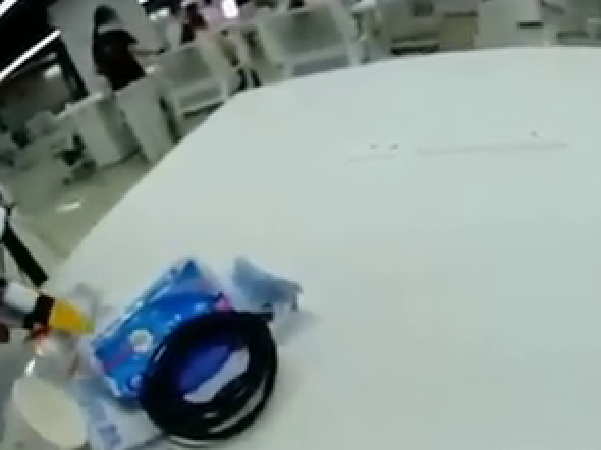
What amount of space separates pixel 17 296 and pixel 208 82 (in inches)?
117.13

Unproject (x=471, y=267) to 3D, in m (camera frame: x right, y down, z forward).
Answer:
(0.147, 0.032, 0.350)

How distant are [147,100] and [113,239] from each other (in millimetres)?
3012

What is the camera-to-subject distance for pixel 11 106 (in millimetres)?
4094

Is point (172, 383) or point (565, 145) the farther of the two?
point (565, 145)

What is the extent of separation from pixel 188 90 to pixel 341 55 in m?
1.210

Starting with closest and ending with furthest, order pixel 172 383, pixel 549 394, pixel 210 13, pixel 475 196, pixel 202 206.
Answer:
pixel 549 394 < pixel 172 383 < pixel 475 196 < pixel 202 206 < pixel 210 13

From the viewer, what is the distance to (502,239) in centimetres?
36.8

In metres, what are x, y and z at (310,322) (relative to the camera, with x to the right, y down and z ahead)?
(0.009, 0.080, 0.350)

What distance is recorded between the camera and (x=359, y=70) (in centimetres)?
103.8

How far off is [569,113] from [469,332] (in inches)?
18.57

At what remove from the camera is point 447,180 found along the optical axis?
481 mm

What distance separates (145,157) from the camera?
147.64 inches

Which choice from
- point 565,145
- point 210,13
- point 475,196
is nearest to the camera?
point 475,196

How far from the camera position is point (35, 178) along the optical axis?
3.994 metres

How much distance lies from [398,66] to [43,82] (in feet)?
15.320

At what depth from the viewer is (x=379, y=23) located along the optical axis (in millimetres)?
2924

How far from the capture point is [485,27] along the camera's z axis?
2711 millimetres

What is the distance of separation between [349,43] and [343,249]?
247.3 centimetres

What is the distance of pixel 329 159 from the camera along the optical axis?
0.620 metres

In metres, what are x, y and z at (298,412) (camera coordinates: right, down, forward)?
(0.000, 0.128, 0.277)

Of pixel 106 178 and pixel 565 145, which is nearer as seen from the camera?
pixel 565 145

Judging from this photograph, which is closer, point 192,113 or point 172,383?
point 172,383
